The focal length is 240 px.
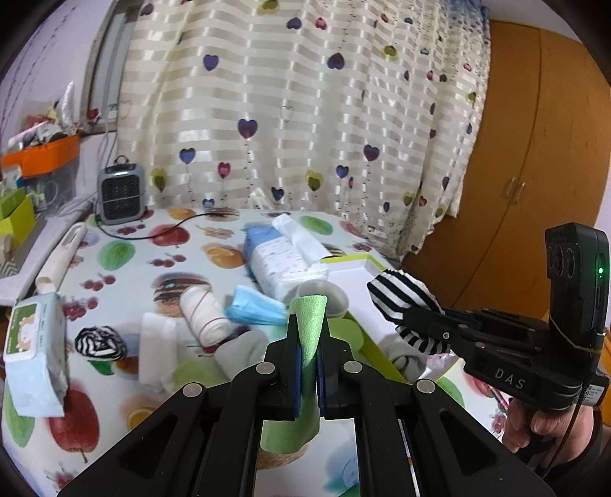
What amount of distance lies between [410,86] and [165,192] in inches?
36.33

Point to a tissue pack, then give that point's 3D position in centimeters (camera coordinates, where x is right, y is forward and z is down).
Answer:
[279, 260], at (-3.7, 33.5, 0.1)

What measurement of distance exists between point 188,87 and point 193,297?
548 millimetres

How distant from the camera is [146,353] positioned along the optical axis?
20.0 centimetres

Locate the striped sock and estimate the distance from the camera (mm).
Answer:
(401, 294), 166 mm

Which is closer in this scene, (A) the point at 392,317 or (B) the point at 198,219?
(A) the point at 392,317

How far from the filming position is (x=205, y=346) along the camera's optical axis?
25.5cm

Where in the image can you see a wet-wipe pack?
(33,344)

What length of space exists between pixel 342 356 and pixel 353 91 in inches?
29.69

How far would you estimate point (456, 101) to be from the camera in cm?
66.4

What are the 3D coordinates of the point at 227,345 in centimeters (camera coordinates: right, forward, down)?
(-8.5, 23.5, 9.3)

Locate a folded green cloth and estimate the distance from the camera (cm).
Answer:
(307, 317), 10.1 cm

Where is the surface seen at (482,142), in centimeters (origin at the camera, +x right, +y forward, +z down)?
(79.6, 73.0, -52.5)

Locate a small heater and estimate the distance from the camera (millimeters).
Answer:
[120,193], 379 millimeters

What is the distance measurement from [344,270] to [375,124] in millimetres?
598

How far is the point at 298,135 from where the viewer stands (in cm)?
65.4

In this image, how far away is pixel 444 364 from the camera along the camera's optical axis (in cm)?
28.0

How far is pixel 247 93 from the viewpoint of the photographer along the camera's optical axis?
1.743 feet

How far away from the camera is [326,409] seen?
0.201 ft

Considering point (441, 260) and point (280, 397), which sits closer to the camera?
point (280, 397)

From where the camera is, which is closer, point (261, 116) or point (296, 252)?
point (296, 252)

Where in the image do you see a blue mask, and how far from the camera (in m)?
(256, 310), 0.279 m

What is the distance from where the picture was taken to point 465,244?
89.6 cm
